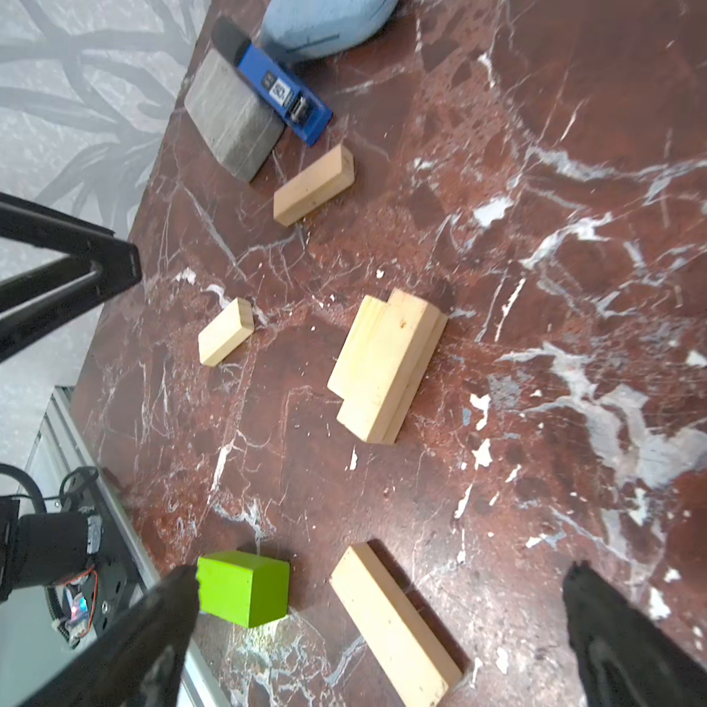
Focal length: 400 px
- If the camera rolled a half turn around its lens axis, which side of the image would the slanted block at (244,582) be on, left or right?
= right
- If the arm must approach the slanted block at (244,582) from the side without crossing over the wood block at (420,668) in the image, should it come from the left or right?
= left
